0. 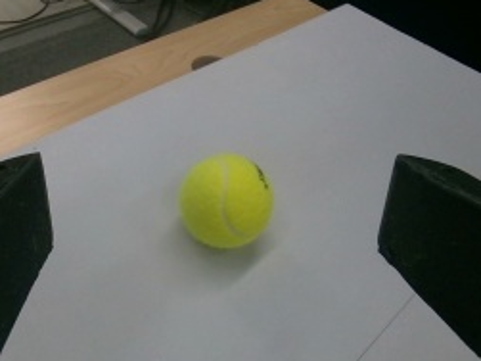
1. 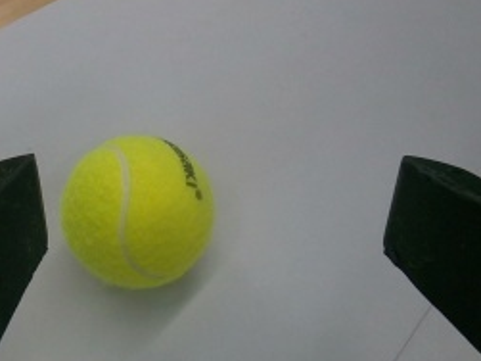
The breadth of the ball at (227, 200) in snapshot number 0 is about 6.2 centimetres.
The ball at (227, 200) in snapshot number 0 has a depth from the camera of 26.7 centimetres.
